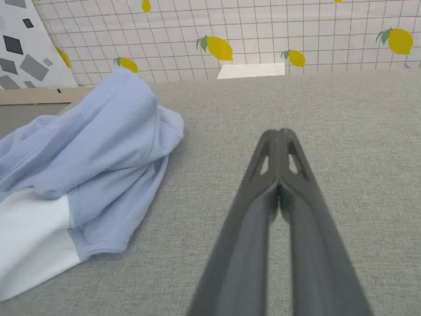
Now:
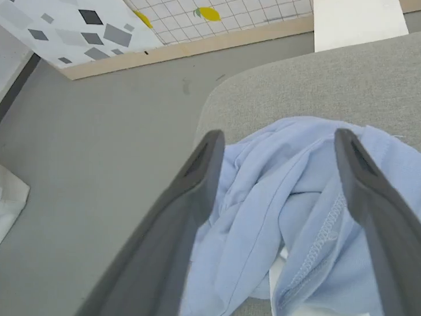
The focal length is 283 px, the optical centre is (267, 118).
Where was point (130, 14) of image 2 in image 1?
[52, 50]
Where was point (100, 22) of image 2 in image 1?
[20, 51]
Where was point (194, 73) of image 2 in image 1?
hidden
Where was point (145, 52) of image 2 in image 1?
[57, 90]
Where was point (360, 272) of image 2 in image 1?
[68, 158]
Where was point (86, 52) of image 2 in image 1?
out of view
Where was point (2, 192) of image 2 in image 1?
out of view
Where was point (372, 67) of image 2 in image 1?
[207, 86]
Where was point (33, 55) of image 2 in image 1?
out of view
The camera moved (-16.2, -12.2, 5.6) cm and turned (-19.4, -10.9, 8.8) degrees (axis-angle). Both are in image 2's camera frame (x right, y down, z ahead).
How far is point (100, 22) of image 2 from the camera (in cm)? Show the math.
In image 1: (20, 51)
Lens distortion: too large to triangulate
Estimated depth: about 94.9 cm
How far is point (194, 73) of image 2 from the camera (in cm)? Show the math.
In image 1: hidden, so can't triangulate
Estimated depth: about 102.2 cm
